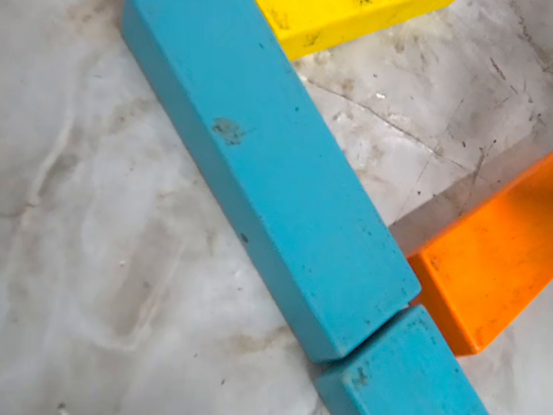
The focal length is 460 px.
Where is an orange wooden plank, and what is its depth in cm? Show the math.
Location: (490, 263)
Edges: (481, 203), (545, 286)
Size in the image = √((545 − 481)² + (286 − 203)²) = 105 px
True size ≈ 2.9 cm
Depth = focal length × true size ÷ size in the image = 460 × 2.9 ÷ 105 = 12.7 cm
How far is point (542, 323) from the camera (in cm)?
14.7
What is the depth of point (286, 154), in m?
0.102
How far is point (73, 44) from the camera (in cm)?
10.2
